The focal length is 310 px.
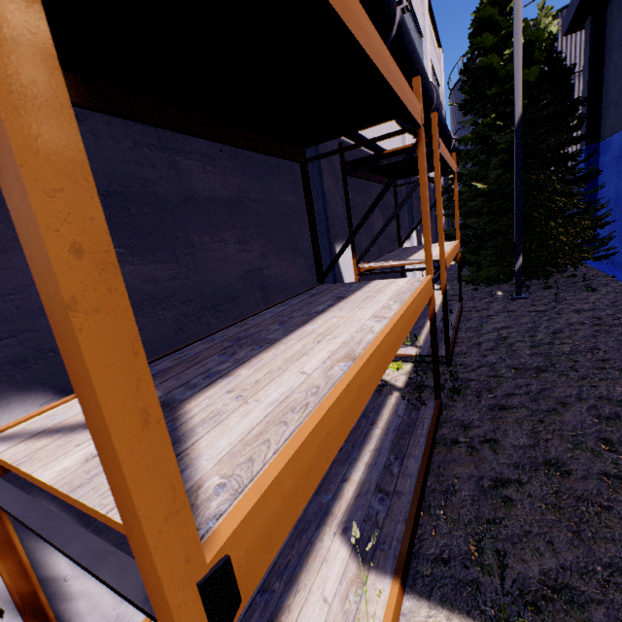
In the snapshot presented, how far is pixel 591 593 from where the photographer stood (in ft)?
8.09

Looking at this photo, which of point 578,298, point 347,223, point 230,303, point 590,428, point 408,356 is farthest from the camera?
point 578,298

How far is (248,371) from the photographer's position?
83.3 inches

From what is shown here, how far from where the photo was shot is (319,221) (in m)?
5.53

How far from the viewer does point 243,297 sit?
382 cm

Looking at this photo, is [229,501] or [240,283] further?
[240,283]

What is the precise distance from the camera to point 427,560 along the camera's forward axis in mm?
2893

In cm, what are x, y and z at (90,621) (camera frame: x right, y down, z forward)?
(-162, 229, 229)

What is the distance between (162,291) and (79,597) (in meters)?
2.34

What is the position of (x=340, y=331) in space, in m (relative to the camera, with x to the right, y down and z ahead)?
(0.25, 0.18, 2.65)

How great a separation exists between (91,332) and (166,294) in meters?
2.49

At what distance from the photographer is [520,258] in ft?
33.3

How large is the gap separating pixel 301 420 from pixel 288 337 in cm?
131

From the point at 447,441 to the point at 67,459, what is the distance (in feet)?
14.4

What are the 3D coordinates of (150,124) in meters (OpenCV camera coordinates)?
(-1.39, -1.61, 2.70)

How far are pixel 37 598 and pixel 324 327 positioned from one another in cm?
266

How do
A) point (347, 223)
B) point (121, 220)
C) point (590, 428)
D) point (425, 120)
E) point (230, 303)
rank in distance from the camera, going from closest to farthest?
point (121, 220) < point (230, 303) < point (590, 428) < point (347, 223) < point (425, 120)

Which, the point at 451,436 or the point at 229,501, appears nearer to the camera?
the point at 229,501

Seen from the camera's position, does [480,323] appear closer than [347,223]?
No

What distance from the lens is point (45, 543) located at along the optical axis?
2.07 meters

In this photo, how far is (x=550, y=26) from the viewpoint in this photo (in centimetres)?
1032

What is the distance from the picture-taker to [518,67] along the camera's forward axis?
8922 mm

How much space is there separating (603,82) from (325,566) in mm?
19745
